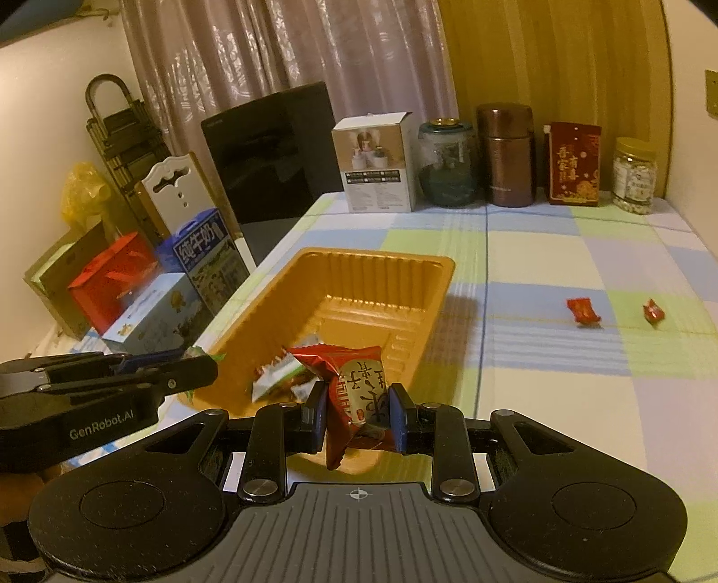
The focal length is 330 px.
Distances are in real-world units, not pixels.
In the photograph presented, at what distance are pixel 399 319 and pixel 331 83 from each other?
56.56 inches

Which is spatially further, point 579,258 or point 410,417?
point 579,258

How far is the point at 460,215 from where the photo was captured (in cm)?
59.3

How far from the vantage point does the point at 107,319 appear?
936 millimetres

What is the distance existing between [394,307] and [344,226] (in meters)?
0.274

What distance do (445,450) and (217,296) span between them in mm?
986

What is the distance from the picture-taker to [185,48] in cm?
127.4

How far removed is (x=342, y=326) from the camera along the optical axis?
424 millimetres

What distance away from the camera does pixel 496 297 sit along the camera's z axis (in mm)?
408

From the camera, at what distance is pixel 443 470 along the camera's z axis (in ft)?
0.208

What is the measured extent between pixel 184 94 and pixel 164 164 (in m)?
0.742

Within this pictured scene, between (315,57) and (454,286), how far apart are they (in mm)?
1480

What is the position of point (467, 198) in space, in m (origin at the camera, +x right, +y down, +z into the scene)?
(0.213, -0.216, 0.602)

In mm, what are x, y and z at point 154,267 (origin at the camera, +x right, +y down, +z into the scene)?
(-708, -150, 1011)

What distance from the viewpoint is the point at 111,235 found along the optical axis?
1498 mm

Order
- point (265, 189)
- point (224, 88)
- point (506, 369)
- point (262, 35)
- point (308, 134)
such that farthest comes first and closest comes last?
point (224, 88) > point (262, 35) > point (265, 189) > point (308, 134) > point (506, 369)

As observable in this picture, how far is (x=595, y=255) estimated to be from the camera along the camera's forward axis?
42.0 cm

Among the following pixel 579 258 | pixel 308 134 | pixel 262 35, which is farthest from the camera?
pixel 262 35

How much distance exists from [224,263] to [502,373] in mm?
886

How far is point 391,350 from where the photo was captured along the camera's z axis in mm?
378

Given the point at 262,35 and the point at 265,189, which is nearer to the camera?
the point at 265,189

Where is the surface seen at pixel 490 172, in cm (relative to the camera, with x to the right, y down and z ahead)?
(25.4, -26.3, 57.0)

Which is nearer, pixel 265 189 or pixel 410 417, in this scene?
pixel 410 417
